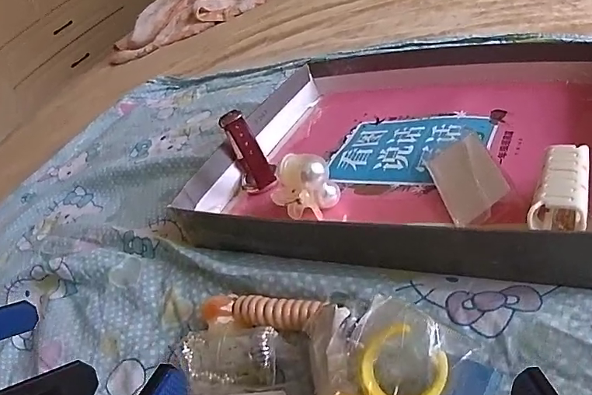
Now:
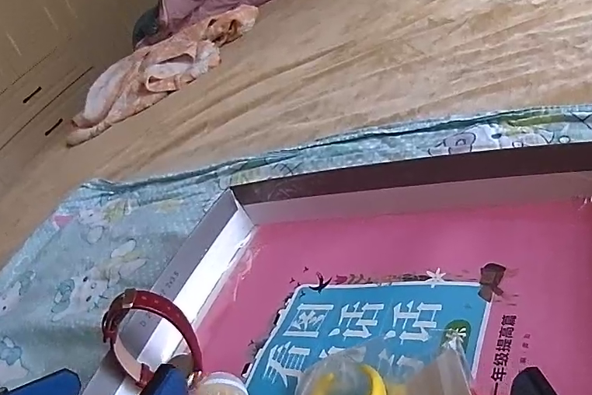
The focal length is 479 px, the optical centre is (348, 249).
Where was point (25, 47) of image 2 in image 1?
out of view
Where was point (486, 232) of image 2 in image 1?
[494, 95]
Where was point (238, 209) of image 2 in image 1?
[310, 81]
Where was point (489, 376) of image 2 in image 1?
[497, 154]
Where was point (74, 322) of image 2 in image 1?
[160, 159]
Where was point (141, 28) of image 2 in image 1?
out of view
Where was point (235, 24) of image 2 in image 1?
out of view
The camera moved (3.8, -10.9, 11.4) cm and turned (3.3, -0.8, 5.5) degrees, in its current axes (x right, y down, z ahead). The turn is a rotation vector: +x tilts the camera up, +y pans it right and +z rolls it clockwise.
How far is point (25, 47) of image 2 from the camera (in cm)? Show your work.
Same point in image 1: out of view, so can't triangulate
Estimated depth ≈ 177.2 cm
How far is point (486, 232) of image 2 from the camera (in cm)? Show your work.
Same point in image 1: (494, 95)
Lens distortion: too large to triangulate
Estimated depth ≈ 26.1 cm
